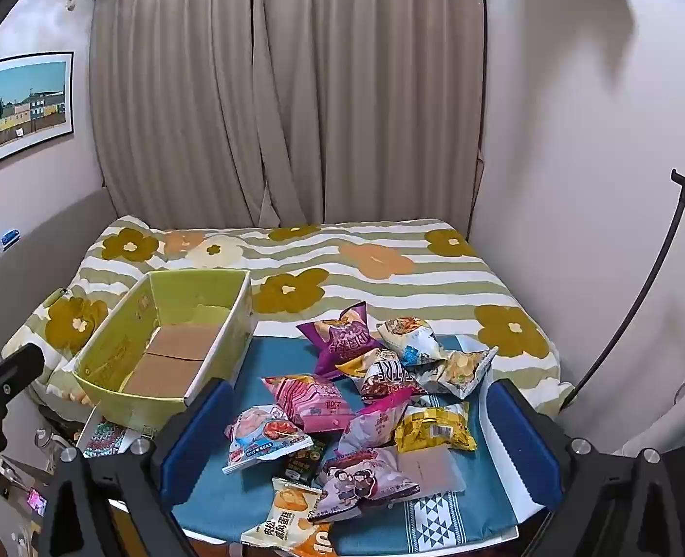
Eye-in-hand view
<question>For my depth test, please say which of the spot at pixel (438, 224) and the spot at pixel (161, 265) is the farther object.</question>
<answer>the spot at pixel (438, 224)</answer>
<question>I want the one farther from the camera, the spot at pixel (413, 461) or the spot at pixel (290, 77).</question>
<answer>the spot at pixel (290, 77)</answer>
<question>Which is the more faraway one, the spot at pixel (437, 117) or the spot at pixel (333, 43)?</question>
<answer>the spot at pixel (437, 117)</answer>
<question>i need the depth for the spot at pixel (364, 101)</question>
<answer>approximately 1.30 m</answer>
